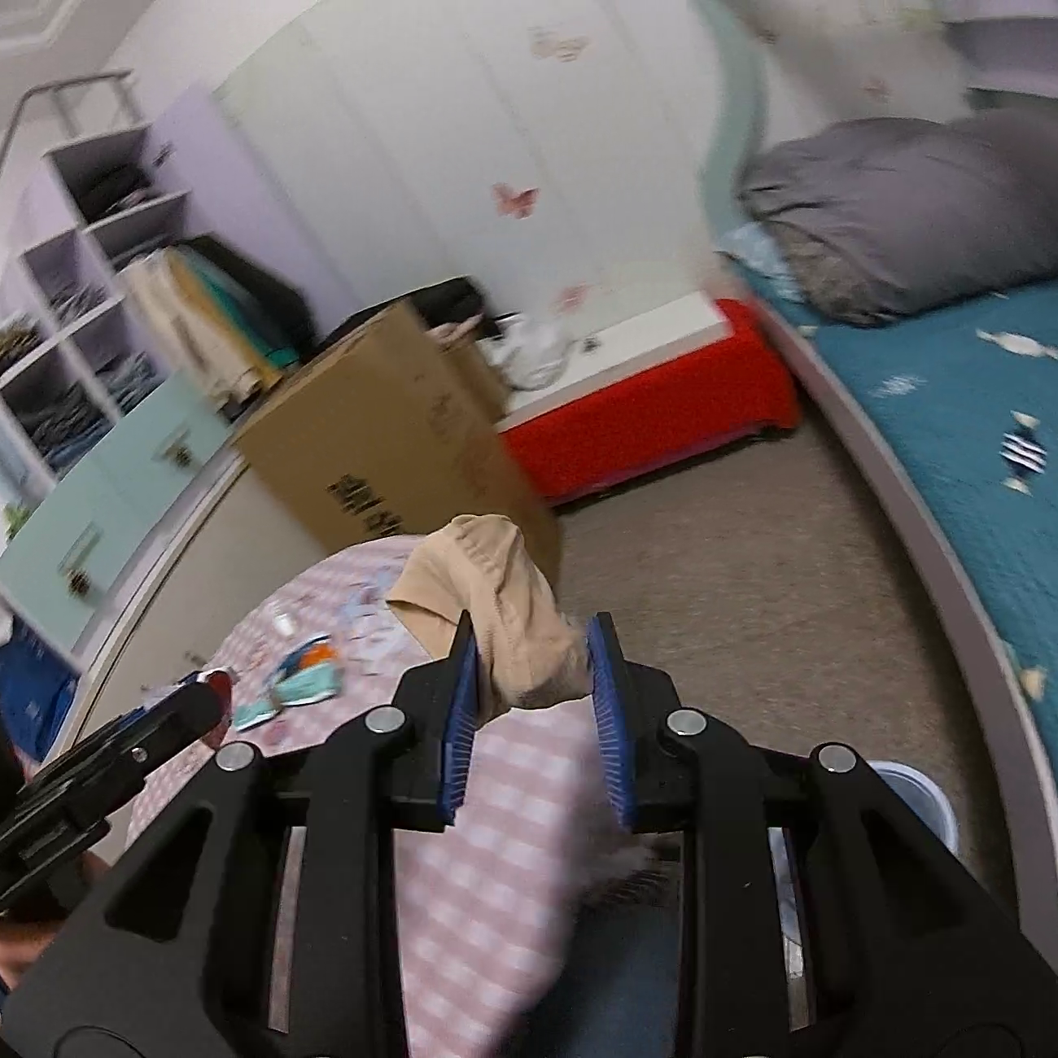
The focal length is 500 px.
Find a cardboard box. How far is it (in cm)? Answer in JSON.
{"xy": [378, 442], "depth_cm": 100.7}
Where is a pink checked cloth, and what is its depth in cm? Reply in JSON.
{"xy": [486, 894], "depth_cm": 18.2}
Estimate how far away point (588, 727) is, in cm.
23.5
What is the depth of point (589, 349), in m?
1.442
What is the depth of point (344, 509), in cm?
112.8
